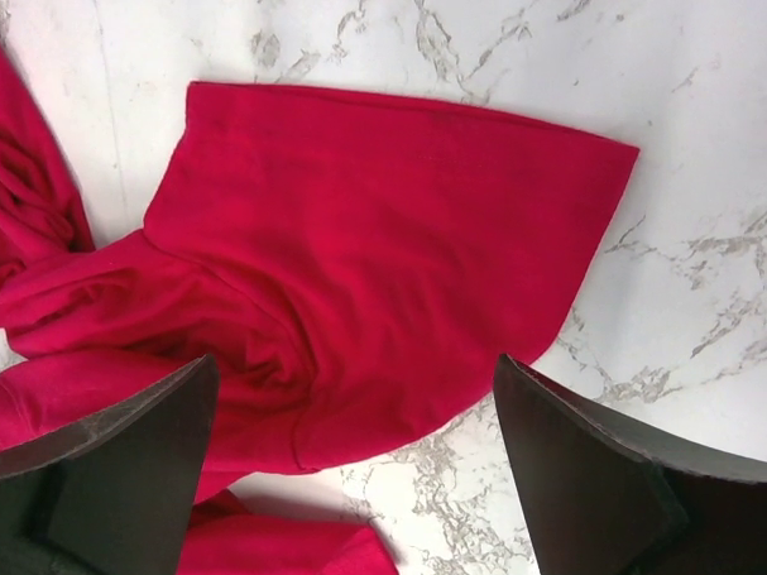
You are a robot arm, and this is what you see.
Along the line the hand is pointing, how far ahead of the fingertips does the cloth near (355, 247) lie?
Approx. 6.4cm.
